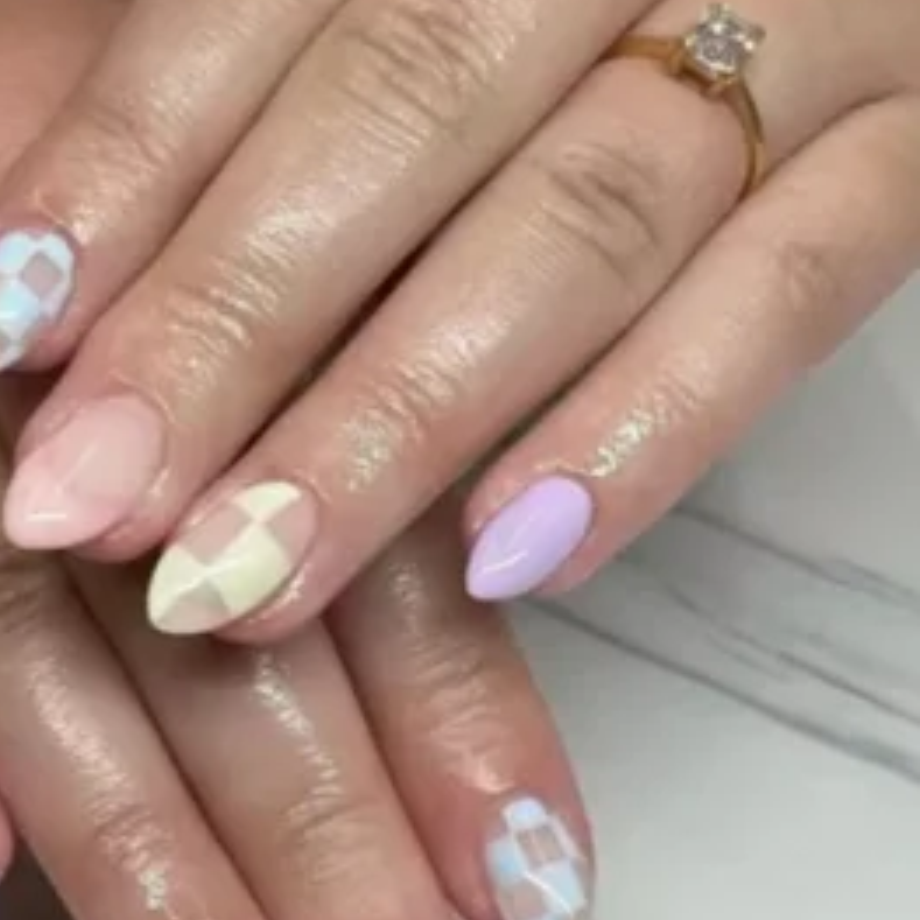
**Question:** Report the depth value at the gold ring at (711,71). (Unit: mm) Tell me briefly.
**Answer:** The distance between the lens and the gold ring at (711,71) is 299mm.

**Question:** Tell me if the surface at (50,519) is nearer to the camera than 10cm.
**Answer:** no

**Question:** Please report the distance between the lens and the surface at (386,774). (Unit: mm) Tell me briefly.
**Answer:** Along the camera's viewing axis, the surface at (386,774) is 291mm out.

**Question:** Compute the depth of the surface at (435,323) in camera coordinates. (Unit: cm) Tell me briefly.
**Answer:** The surface at (435,323) sits 28.3cm from the camera.

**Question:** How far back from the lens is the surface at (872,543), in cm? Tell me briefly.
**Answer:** The surface at (872,543) has a depth from the camera of 33.5cm.

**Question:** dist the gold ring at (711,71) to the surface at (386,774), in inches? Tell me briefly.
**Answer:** distance from the gold ring at (711,71) to the surface at (386,774) is roughly 2.7in

